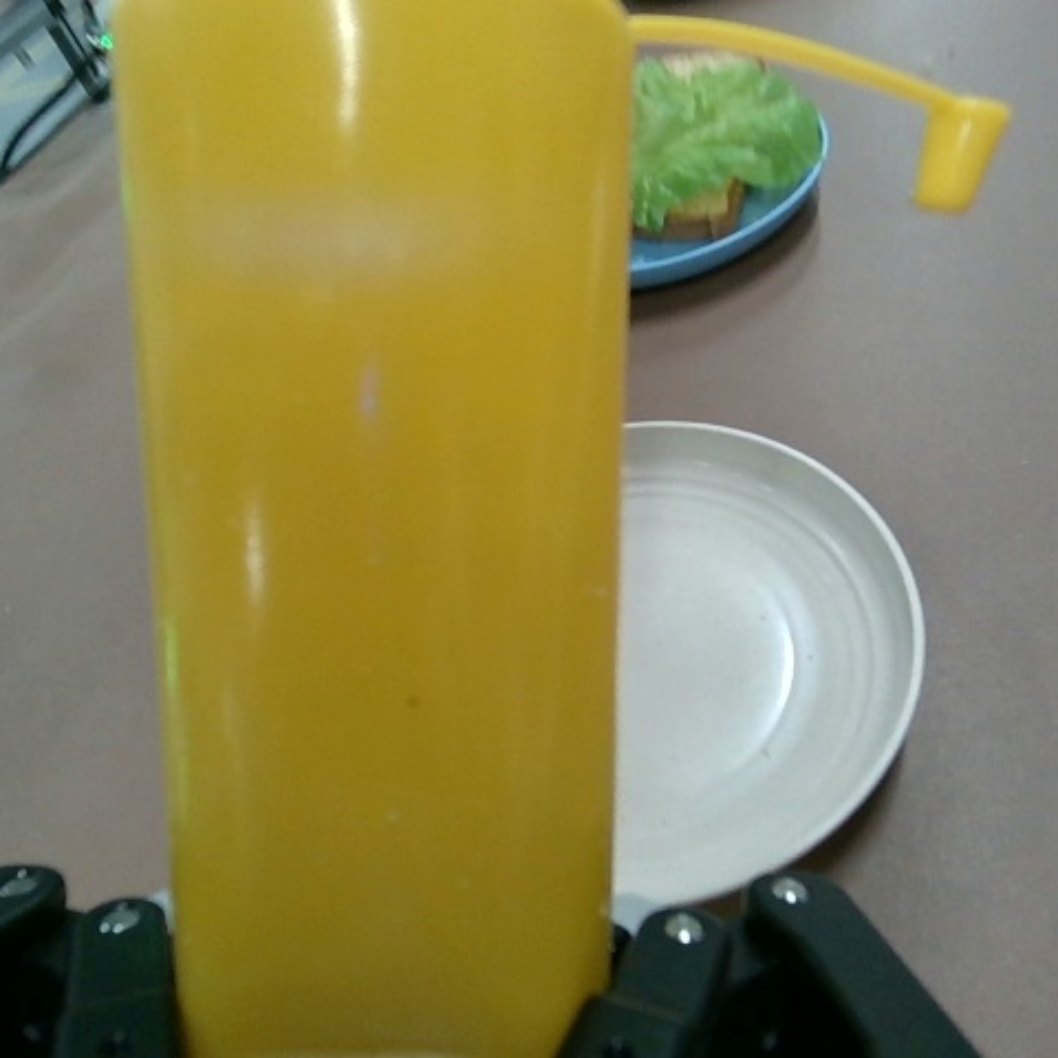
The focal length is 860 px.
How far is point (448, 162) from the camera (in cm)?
7.0
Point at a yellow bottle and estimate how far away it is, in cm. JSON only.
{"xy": [375, 188], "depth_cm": 7.0}
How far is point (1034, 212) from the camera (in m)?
0.410
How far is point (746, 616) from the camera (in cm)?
31.2
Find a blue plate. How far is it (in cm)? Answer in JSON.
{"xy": [660, 263], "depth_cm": 42.9}
